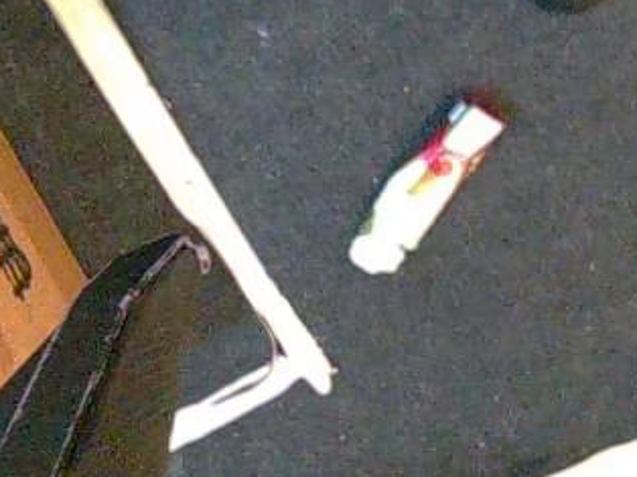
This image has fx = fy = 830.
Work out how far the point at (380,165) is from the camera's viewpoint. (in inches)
24.8 in.

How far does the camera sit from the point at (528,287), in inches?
26.1 in.

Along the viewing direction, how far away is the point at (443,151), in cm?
60.4 cm.

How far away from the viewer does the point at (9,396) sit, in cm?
8.0 cm.

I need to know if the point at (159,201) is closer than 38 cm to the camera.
No.

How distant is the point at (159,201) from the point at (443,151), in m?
0.221 m.

